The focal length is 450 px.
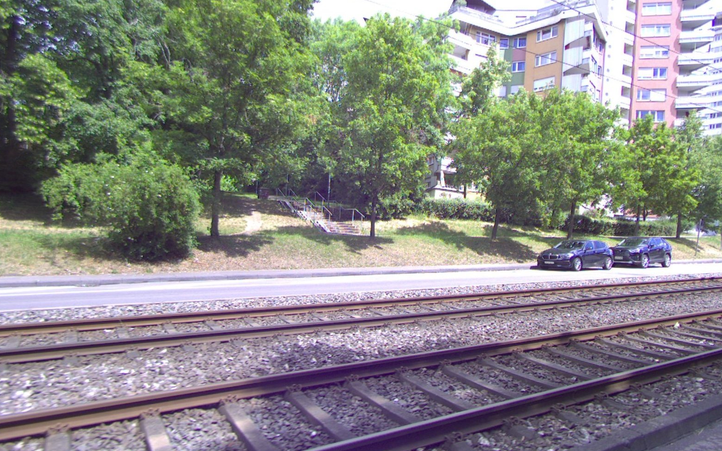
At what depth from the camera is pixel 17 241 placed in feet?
45.5

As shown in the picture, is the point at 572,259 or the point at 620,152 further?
the point at 620,152

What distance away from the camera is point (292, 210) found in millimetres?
30260

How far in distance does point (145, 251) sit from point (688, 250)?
40327mm

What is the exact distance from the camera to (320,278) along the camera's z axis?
13.7m

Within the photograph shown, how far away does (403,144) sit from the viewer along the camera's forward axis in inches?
774

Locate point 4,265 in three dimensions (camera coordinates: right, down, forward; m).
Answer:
(-10.16, 1.11, 12.54)

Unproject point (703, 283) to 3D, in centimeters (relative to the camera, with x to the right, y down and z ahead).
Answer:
(1062, 173, 1448)

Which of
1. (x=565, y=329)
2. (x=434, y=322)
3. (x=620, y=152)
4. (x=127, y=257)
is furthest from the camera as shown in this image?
(x=620, y=152)

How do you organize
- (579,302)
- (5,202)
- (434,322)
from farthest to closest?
1. (5,202)
2. (579,302)
3. (434,322)

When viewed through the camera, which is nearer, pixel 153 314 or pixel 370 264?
pixel 153 314

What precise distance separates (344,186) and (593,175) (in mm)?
16148

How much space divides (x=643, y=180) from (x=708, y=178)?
8.32m

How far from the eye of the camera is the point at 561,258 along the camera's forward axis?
21.1 meters

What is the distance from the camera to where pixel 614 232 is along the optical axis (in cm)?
4105

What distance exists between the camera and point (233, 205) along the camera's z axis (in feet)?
93.2

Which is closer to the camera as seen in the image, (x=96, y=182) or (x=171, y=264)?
(x=96, y=182)

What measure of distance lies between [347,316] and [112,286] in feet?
22.1

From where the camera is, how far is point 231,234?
18387mm

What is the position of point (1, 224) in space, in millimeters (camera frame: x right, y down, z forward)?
(-14515, -21, 17789)

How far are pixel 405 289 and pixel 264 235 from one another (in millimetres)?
9860

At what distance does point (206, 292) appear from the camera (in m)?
9.93

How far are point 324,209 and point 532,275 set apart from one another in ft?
62.8
